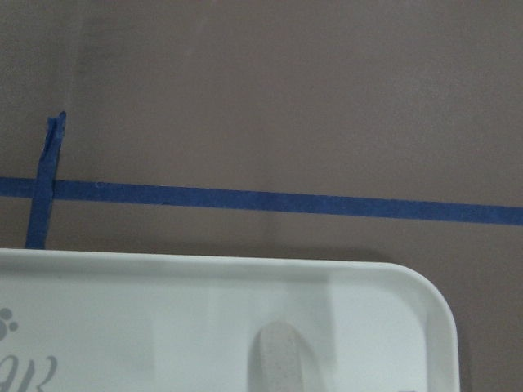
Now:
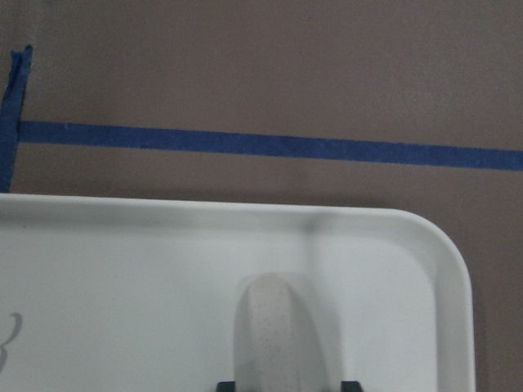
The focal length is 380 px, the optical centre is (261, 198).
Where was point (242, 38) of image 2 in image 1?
[252, 105]
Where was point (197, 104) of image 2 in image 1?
[213, 164]
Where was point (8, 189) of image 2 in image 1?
[44, 243]
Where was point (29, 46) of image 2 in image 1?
[63, 112]
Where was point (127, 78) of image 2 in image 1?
[150, 142]
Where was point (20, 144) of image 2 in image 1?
[55, 201]
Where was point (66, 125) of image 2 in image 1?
[96, 184]
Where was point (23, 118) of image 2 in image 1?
[58, 178]
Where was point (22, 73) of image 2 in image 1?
[56, 137]
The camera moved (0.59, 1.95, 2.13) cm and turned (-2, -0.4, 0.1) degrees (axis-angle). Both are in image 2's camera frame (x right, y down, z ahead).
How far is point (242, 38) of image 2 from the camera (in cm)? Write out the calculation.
Match in image 1: (252, 105)
Lens distortion: small
Corrected for the turn = (252, 105) rotated by (2, 0.4, -0.1) degrees = (254, 91)
Disparity in y = 91 − 38 = 53 px
Pixels from centre = 91 − 198 = -107 px
Depth = (focal length × move down − pixels from centre × move ahead) ÷ disparity = (380 × 1.95 − (-107) × 2.13) ÷ 53 = (741 − (-227.91)) ÷ 53 = 968.91 ÷ 53 = 18.3 cm
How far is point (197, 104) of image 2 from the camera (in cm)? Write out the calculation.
Match in image 1: (213, 164)
Lens distortion: small
Corrected for the turn = (213, 164) rotated by (2, 0.4, -0.1) degrees = (215, 151)
Disparity in y = 151 − 104 = 47 px
Pixels from centre = 151 − 198 = -47 px
Depth = (focal length × move down − pixels from centre × move ahead) ÷ disparity = (380 × 1.95 − (-47) × 2.13) ÷ 47 = (741 − (-100.11)) ÷ 47 = 841.11 ÷ 47 = 17.9 cm
